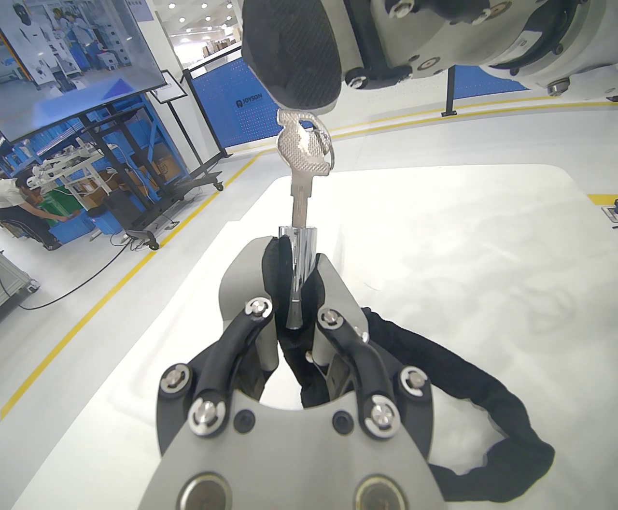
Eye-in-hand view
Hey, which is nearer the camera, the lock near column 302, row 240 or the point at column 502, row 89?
lock near column 302, row 240

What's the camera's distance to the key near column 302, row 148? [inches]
4.0

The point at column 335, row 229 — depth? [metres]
0.335

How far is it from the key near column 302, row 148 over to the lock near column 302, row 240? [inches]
1.6

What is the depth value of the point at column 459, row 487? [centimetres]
13.6

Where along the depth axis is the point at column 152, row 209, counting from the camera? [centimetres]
218.7

